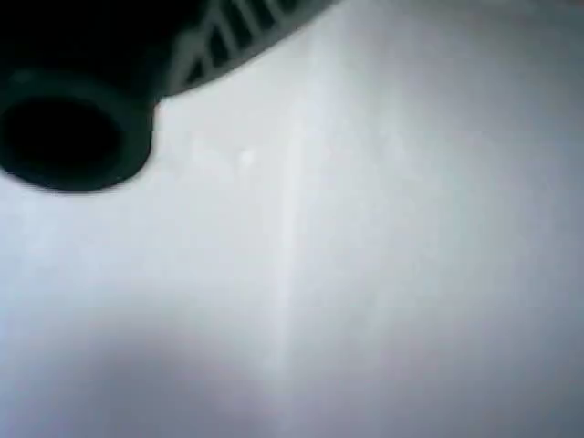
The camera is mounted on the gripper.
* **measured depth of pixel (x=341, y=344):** 0.224 m.
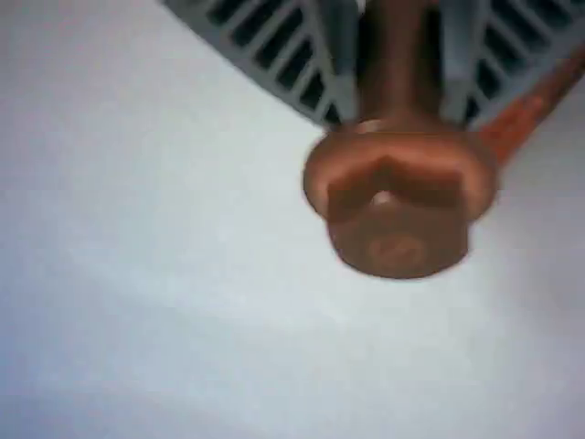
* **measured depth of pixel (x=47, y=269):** 0.187 m.
